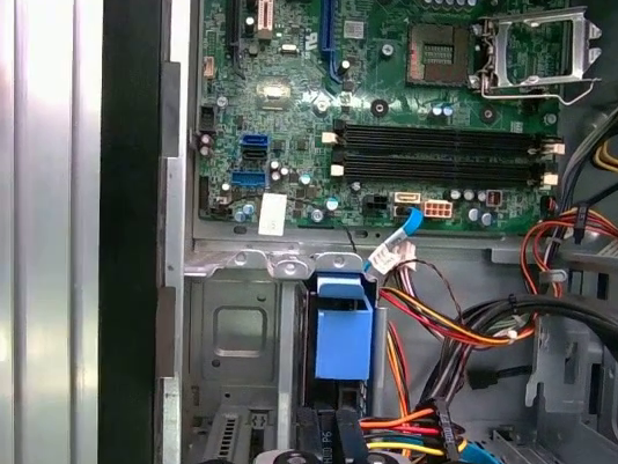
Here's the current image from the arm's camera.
Q: What's the depth to the spot at x=235, y=86? Reply in plain English.
A: The camera depth at the spot at x=235, y=86 is 31.3 cm.
Q: what depth is the spot at x=168, y=179 at
Reply in plain English.
A: Measured from the camera, the spot at x=168, y=179 is 16.0 cm away.
Q: Give me the difference in range between the spot at x=10, y=44 and the spot at x=115, y=129, the first being farther. Reply in plain English.
A: The difference in camera distance, the spot at x=10, y=44 minus the spot at x=115, y=129, is 16.8 cm.
Q: Let me know whether the spot at x=338, y=425 is farther from the camera than 7 cm. Write 1 for yes and 0 for no.
A: 1
Q: In the actual world, the spot at x=338, y=425 is how far from the spot at x=168, y=179? Reply in plain English.
A: The spot at x=338, y=425 and the spot at x=168, y=179 are 9.9 cm apart.
Q: Need depth of the spot at x=477, y=184 from the camera. Reply in plain English.
A: In camera coordinates, the spot at x=477, y=184 has a depth of 32.0 cm.
Q: Let me know the depth of the spot at x=149, y=87. Reply in plain English.
A: The spot at x=149, y=87 lies at roughly 15.3 cm from the camera.
